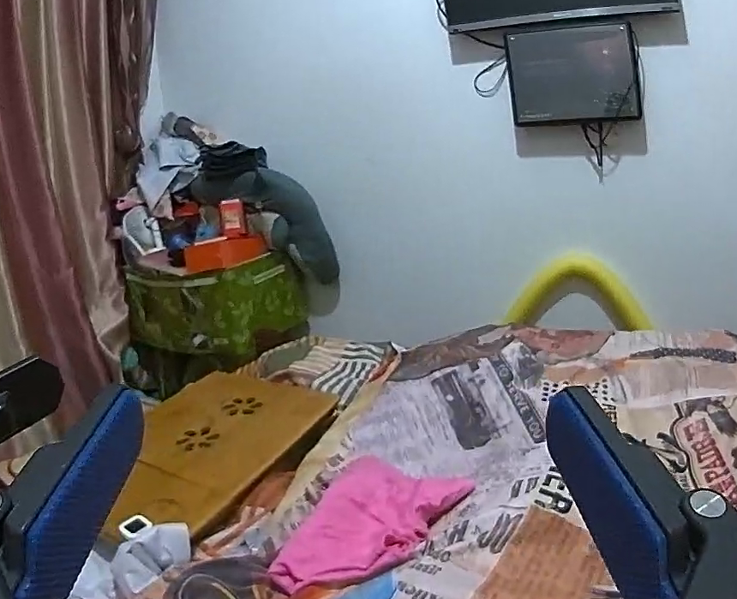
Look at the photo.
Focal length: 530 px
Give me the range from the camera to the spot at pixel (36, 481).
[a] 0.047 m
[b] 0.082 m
b
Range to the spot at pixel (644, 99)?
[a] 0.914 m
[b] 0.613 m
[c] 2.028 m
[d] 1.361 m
d
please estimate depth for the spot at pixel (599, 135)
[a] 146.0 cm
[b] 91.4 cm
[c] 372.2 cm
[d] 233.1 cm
a
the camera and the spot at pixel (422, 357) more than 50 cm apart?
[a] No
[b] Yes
b
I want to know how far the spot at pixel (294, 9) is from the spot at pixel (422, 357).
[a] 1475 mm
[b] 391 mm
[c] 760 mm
a
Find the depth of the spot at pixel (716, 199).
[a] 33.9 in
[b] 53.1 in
b
